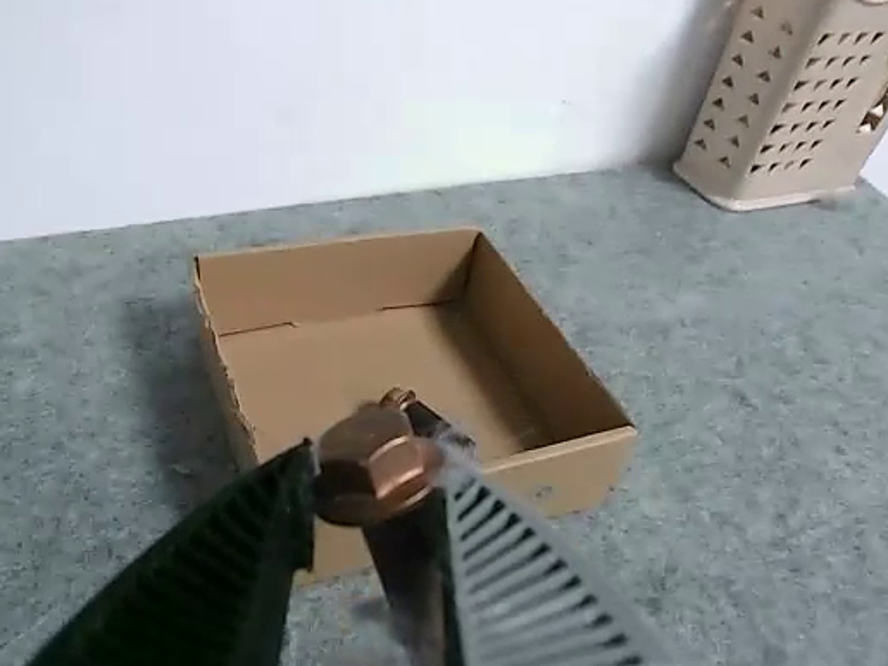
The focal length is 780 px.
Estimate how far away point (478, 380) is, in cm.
39.7
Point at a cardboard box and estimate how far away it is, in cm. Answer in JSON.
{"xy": [316, 326], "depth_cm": 41.0}
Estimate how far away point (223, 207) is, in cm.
47.6
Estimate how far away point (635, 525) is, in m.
0.344
